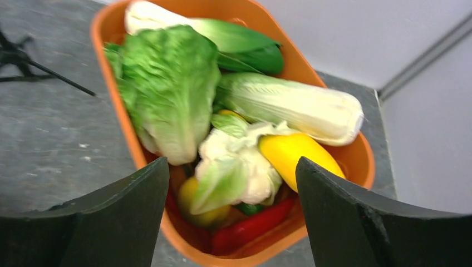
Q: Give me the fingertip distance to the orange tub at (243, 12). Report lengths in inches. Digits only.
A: 14.0
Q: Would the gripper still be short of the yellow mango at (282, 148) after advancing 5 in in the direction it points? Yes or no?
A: No.
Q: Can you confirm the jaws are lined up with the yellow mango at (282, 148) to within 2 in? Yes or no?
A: No.
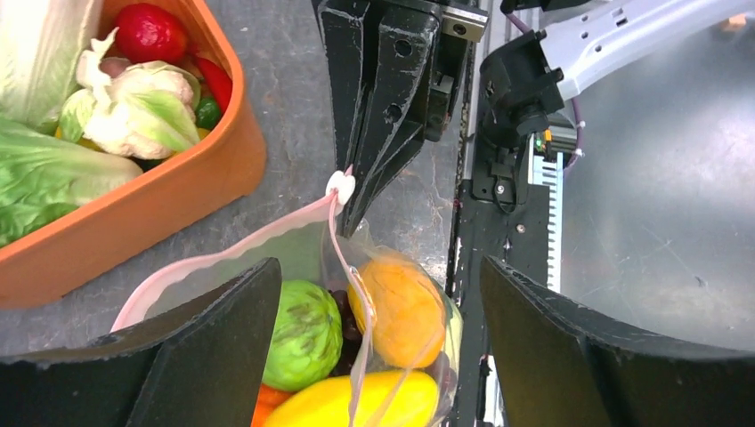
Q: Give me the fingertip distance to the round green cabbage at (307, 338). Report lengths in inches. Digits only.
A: 4.6
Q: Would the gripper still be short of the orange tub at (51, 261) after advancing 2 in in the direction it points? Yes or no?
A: Yes.
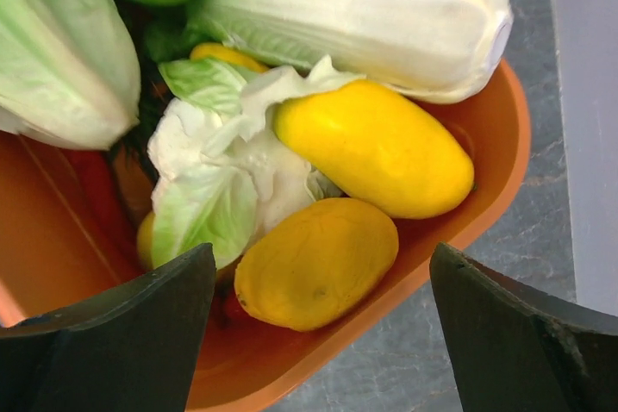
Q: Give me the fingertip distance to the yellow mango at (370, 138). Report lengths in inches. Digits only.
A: 3.0
